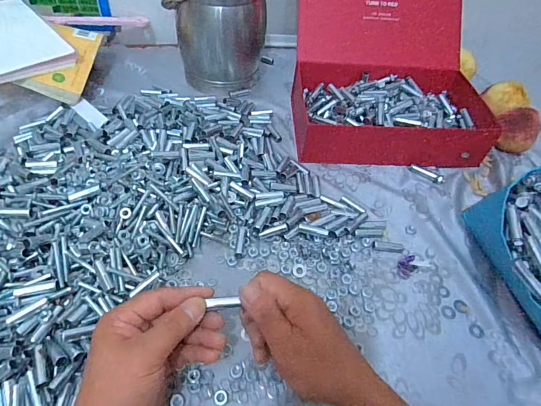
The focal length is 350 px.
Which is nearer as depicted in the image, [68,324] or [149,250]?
[68,324]

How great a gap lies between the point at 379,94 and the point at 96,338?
1.767 feet

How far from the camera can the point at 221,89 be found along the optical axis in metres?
0.66

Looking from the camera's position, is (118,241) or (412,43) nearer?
(118,241)

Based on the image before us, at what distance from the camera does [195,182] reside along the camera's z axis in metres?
0.47

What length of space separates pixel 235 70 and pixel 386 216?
379mm

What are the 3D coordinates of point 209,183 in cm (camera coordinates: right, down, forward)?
(-8.6, -2.7, 48.1)

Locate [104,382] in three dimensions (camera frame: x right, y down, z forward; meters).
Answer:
(-0.121, 0.129, 0.253)

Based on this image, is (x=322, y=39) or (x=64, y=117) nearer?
(x=64, y=117)

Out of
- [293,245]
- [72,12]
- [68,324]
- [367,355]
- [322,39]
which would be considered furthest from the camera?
[72,12]

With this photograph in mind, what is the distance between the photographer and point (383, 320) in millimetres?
418

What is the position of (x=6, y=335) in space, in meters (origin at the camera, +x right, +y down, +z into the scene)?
(-0.263, 0.132, 0.343)

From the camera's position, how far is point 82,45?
605mm

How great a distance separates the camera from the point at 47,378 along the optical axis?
323 millimetres

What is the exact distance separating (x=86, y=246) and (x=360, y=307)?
32.5 centimetres

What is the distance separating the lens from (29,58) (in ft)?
1.77

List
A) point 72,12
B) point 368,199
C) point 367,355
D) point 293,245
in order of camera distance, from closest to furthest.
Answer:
point 367,355 < point 293,245 < point 368,199 < point 72,12

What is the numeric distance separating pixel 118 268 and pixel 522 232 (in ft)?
1.47

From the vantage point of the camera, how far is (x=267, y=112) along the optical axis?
0.63m

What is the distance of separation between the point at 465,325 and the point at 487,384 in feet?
0.20

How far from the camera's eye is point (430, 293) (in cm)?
44.8

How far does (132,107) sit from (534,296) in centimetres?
60.6

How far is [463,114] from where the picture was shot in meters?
0.61
